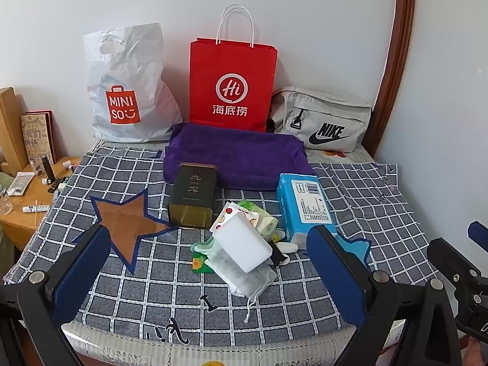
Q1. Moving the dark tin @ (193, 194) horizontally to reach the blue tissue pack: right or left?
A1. right

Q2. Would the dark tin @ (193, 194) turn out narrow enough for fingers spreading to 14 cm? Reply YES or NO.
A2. YES

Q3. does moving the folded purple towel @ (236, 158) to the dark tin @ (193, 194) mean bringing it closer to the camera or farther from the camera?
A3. closer

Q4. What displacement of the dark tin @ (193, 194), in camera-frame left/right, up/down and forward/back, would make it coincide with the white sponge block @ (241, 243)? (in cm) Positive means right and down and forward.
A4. [7.4, 5.8, -9.6]

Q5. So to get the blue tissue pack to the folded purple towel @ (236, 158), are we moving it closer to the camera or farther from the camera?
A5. farther

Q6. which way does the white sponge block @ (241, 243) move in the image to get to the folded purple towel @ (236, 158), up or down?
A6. up

